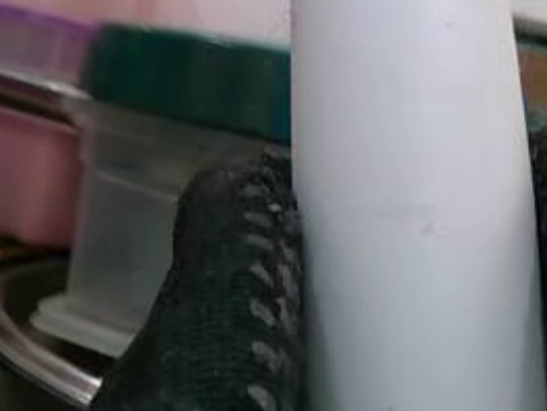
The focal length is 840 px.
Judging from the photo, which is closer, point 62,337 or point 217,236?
point 217,236

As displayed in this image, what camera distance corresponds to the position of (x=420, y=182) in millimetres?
78

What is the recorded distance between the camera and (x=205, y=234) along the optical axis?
0.074m

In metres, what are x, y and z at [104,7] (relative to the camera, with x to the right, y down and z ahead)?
(-0.155, -0.184, 0.771)

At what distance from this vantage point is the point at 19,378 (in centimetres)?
46.6

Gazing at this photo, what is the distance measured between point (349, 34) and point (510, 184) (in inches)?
0.86

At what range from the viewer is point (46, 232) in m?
0.659

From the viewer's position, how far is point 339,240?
7.9cm

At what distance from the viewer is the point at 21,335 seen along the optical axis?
0.488 meters

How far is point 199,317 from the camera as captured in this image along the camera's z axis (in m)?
0.065

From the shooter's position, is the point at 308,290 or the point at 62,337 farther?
the point at 62,337

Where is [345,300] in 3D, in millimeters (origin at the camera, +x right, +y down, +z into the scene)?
(7, 9, 77)

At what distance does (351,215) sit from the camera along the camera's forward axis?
0.079 metres

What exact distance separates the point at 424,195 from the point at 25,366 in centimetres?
42.1

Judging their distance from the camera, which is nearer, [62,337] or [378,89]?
[378,89]

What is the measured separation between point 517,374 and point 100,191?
0.509m

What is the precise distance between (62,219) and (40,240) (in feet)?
0.080

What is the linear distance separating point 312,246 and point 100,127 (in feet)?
1.601

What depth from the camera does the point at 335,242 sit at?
79mm

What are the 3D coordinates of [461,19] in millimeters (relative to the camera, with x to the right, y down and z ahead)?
(19, -19, 82)

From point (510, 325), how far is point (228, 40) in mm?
400
